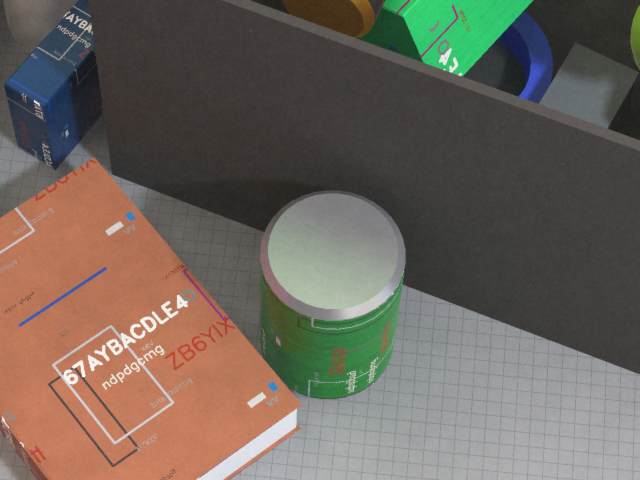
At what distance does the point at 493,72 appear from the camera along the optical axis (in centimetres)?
118.9

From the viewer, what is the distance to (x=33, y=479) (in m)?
1.067

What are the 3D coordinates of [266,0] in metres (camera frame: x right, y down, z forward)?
(-0.032, -0.145, 1.208)

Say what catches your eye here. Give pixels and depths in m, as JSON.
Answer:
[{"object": "box", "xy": [57, 90], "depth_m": 1.097}]

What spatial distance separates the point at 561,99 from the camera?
1139 mm

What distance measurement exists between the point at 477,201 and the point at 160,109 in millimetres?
179

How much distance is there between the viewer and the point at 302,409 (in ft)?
3.573

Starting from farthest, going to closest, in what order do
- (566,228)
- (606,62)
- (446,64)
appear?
(606,62) > (446,64) > (566,228)

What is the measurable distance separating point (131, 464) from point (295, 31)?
24.9cm

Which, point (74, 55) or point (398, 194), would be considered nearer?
point (398, 194)

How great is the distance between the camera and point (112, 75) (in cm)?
105.3

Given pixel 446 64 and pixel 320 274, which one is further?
pixel 446 64

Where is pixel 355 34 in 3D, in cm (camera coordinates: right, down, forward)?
(1.8, -10.6, 103.3)

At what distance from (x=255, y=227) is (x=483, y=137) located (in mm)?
218

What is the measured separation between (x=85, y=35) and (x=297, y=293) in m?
0.217

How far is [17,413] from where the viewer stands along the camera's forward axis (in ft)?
3.435

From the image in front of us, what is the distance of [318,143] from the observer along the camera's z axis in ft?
3.369

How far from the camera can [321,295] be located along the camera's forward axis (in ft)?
3.277
